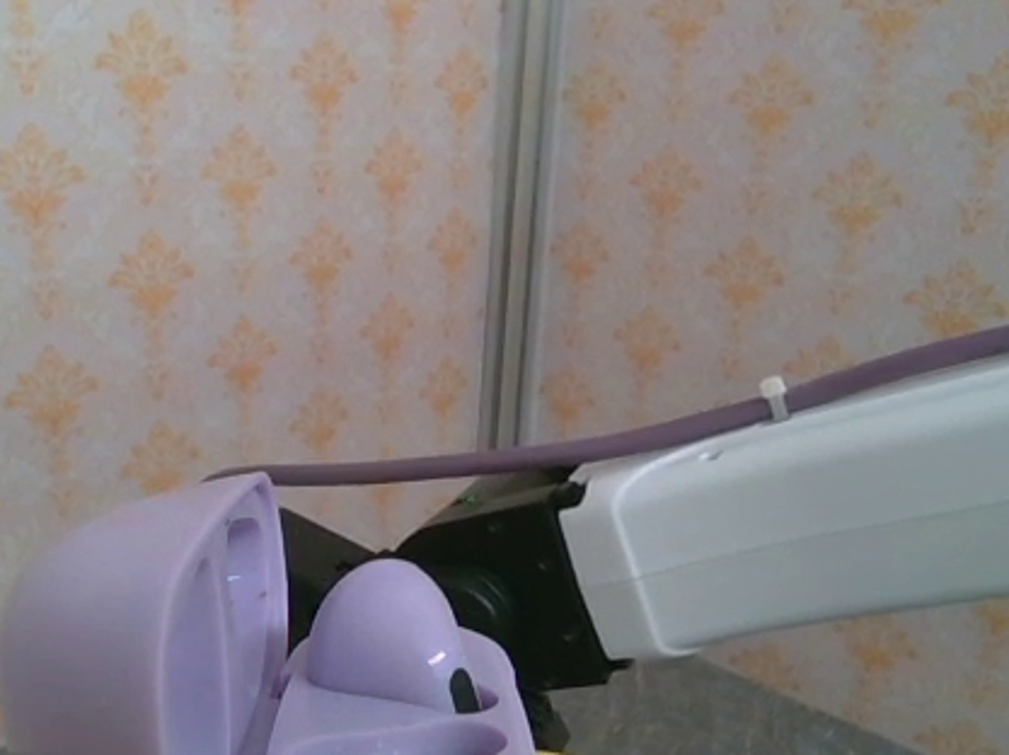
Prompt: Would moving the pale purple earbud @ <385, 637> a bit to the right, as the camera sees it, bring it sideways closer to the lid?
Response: no

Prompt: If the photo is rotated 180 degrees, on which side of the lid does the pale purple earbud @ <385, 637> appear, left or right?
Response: left

